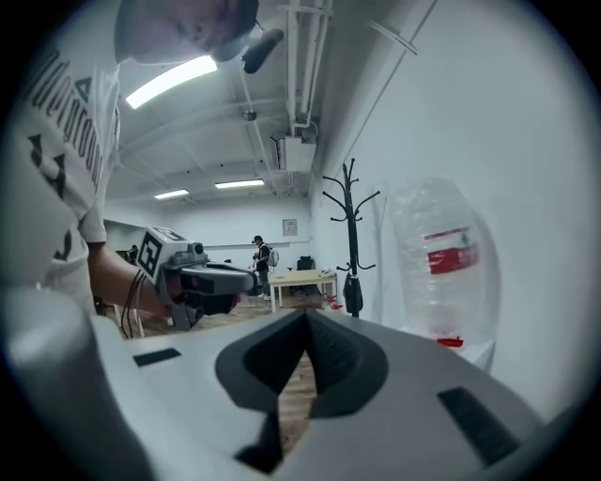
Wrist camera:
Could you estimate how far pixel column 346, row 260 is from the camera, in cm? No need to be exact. 171 cm
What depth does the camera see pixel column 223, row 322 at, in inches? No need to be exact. 82 in
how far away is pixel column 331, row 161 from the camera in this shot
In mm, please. 2044 mm
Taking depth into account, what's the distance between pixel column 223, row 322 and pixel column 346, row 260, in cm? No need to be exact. 233 cm
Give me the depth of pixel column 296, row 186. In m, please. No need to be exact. 4.32 m
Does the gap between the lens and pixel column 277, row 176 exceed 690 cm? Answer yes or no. no
